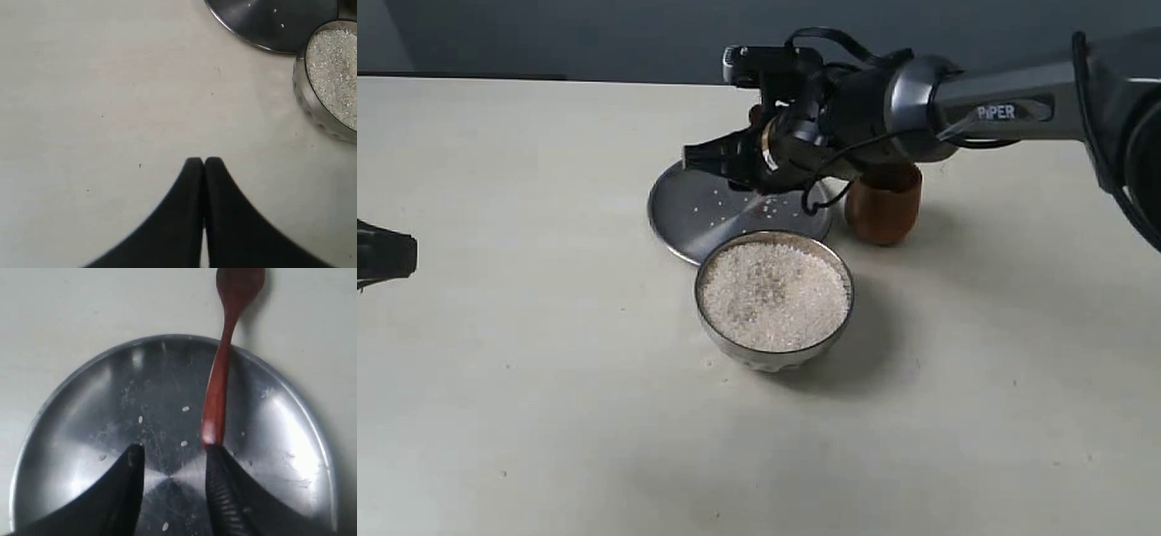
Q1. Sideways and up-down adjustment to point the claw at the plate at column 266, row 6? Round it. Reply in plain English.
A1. Aiming the tool tip at the plate at column 266, row 6 without moving forward requires 9 centimetres to the right and 3 centimetres up.

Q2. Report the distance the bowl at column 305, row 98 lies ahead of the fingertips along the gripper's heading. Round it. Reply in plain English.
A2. In the pointing direction, the distance still to close between the jaws and the bowl at column 305, row 98 is 20 centimetres.

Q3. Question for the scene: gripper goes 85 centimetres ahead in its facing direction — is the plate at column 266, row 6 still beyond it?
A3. No

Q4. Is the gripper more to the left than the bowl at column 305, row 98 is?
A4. Yes

